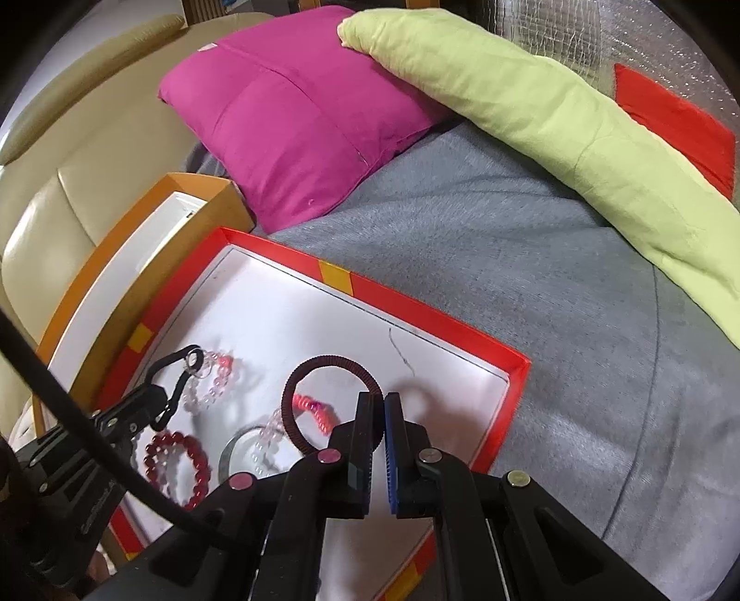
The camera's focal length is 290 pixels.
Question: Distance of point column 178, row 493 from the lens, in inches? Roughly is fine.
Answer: 5 inches

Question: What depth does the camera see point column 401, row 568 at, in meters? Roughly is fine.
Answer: 0.11 meters

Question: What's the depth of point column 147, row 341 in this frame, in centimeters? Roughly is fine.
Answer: 20 centimeters

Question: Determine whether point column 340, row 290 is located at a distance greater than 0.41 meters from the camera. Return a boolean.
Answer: False

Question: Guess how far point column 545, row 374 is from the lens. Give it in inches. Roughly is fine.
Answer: 6 inches

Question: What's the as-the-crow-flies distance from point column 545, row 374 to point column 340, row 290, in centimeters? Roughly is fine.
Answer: 15 centimeters

